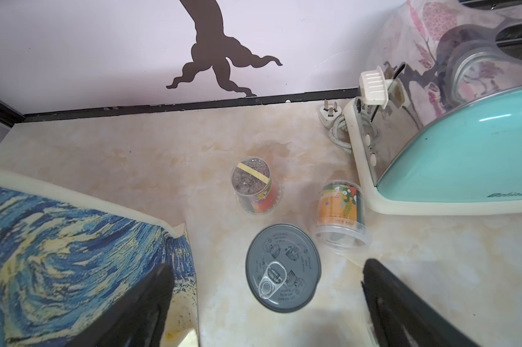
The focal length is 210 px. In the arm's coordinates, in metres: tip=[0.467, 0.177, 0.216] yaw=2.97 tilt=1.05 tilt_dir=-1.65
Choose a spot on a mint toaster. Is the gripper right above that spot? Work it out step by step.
Mint toaster: at (474, 158)
Where the gripper would land: (291, 290)
Error right in the image ≈ 0.170 m
Error up in the image ≈ 0.091 m
Image right, in the arm's axes = (cos(yaw), sin(yaw)) = (cos(2.97), sin(2.97)) = (-0.985, 0.171)
Image up, in the arm's axes = (-sin(yaw), cos(yaw)) = (-0.171, -0.985)
Move = error right · image right + error up · image up = 0.170 · (-0.985, 0.171) + 0.091 · (-0.171, -0.985) = (-0.183, -0.061) m
New position = tip + move = (0.467, 0.177) + (-0.183, -0.061) = (0.284, 0.116) m
Length of the move = √((-0.183)² + (-0.061)²) = 0.193 m
Lined up (within 0.02 m)? 0.193 ≥ 0.02, so no
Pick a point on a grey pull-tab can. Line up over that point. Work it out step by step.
Grey pull-tab can: at (283, 267)
Where the gripper would land: (291, 290)
Error right in the image ≈ -0.007 m
Error up in the image ≈ 0.018 m
Image right, in the arm's axes = (cos(yaw), sin(yaw)) = (cos(2.97), sin(2.97)) = (-0.985, 0.171)
Image up, in the arm's axes = (-sin(yaw), cos(yaw)) = (-0.171, -0.985)
Move = error right · image right + error up · image up = -0.007 · (-0.985, 0.171) + 0.018 · (-0.171, -0.985) = (0.004, -0.019) m
New position = tip + move = (0.467, 0.177) + (0.004, -0.019) = (0.471, 0.158) m
Length of the move = √(0.004² + (-0.019)²) = 0.019 m
Lined up before the move (within 0.02 m)? 0.019 < 0.02, so yes
